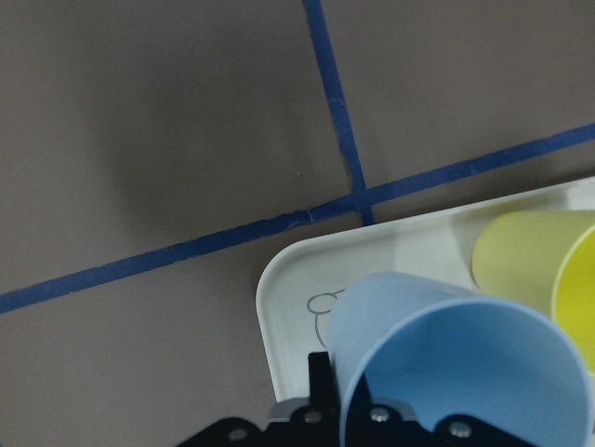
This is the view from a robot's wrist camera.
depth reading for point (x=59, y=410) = 240 millimetres
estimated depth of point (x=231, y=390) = 254 millimetres
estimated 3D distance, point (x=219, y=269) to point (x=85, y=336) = 82 millimetres
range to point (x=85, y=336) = 238 millimetres
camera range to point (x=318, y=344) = 257 millimetres
